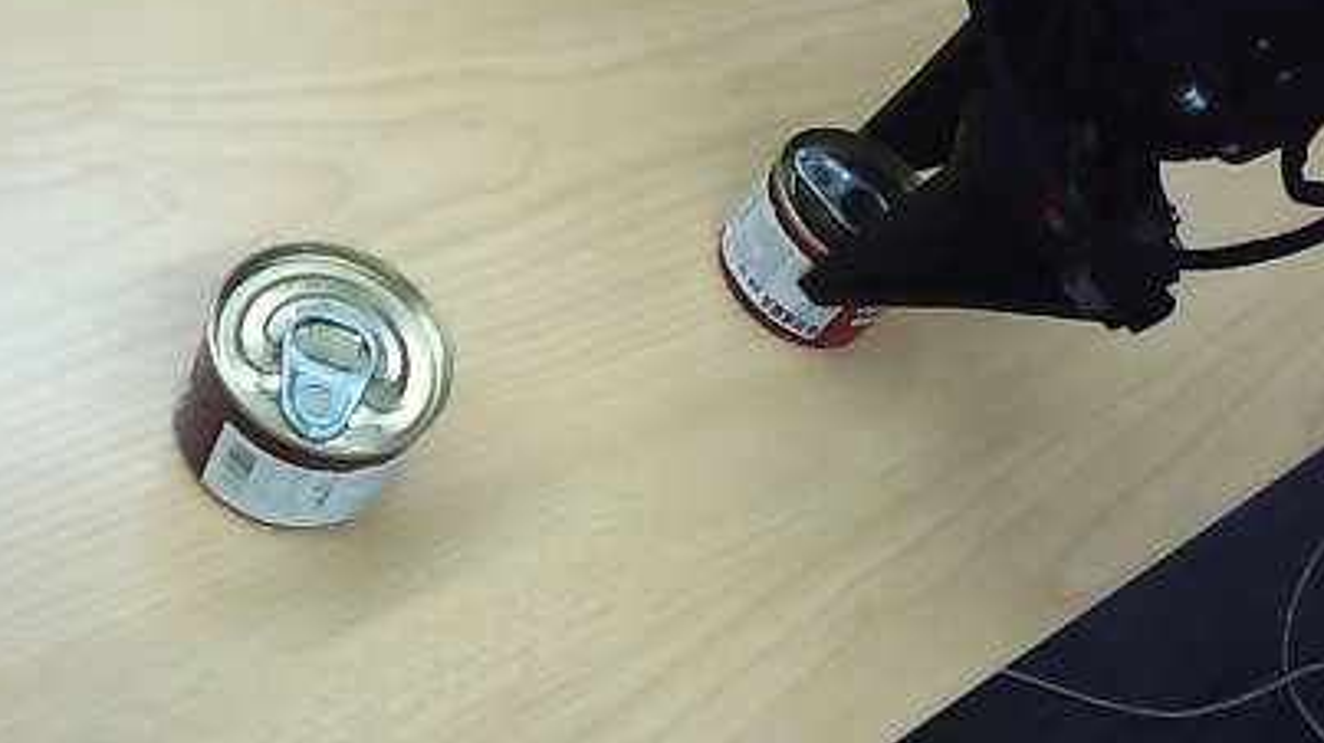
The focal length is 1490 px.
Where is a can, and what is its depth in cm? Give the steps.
Position in the image: (323, 366)
Endpoints: (270, 520), (364, 254)
Apparent span = √((364 - 270)² + (520 - 254)²) = 282 px
Actual span ≈ 6.2 cm
Distance = focal length × actual span / apparent span = 1490 × 6.2 / 282 = 32.8 cm
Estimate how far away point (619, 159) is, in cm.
45.8
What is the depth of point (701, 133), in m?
0.482
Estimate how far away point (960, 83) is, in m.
0.427
